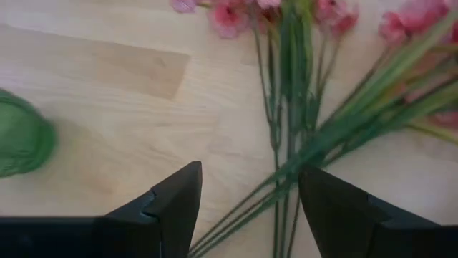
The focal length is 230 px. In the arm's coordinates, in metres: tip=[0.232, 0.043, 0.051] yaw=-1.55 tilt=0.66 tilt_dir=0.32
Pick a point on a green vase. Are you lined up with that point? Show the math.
Green vase: at (27, 135)
Where the gripper would land if lowered straight down: (264, 179)
Gap right in the image ≈ -0.192 m
Gap up in the image ≈ 0.034 m
Image right, in the arm's axes = (cos(yaw), sin(yaw)) = (cos(-1.55), sin(-1.55)) = (0.021, -1.000)
Image up, in the arm's axes = (-sin(yaw), cos(yaw)) = (1.000, 0.021)
Move = gap right × image right + gap up × image up = -0.192 × (0.021, -1.000) + 0.034 × (1.000, 0.021) = (0.030, 0.193) m
Goal = tip + move = (0.232, 0.043) + (0.030, 0.193) = (0.262, 0.236) m
Distance to move = √(0.030² + 0.193²) = 0.195 m
Lined up (within 0.02 m)? 0.195 ≥ 0.02, so no
